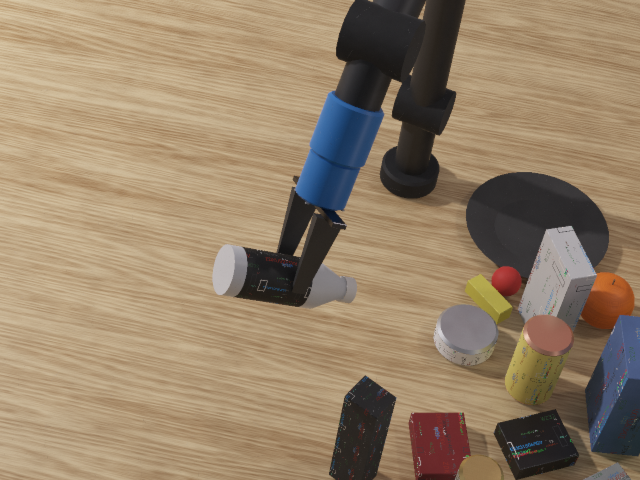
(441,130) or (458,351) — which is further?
(441,130)

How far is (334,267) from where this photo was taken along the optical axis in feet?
5.866

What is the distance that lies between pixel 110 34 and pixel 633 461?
1081 millimetres

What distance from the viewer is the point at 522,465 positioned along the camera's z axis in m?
1.572

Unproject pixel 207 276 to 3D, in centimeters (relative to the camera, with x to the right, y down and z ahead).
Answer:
(-15.9, 5.2, 175.5)

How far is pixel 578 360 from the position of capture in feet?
5.650

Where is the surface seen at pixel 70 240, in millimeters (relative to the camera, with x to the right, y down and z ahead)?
(-356, 1, 1773)

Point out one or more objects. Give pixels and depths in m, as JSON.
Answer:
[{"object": "ball", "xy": [506, 281], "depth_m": 1.753}, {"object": "box", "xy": [558, 278], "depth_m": 1.621}]

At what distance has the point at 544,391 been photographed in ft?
5.377

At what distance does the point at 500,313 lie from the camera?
68.11 inches

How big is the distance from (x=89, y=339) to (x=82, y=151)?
0.352m

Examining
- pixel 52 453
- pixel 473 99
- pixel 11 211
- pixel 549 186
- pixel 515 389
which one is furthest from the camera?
pixel 473 99

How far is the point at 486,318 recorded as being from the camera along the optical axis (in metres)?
1.710

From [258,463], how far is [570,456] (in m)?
0.398

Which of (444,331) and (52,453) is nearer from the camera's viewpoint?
(52,453)

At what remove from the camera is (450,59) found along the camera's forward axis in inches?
67.23

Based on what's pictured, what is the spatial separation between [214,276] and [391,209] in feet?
1.818

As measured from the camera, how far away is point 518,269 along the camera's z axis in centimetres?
180.0
